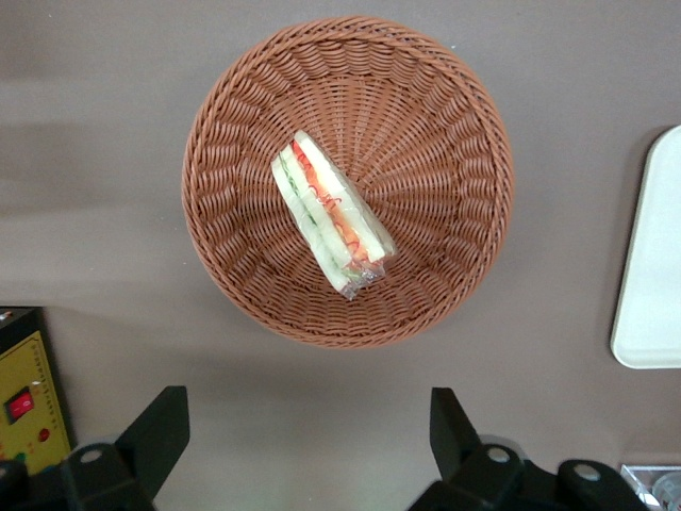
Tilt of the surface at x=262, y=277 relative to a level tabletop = 61°
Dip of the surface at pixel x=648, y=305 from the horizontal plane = 0°
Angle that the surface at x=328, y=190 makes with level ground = 41°
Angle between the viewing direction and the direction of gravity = 18°
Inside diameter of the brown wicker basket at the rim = 11 inches
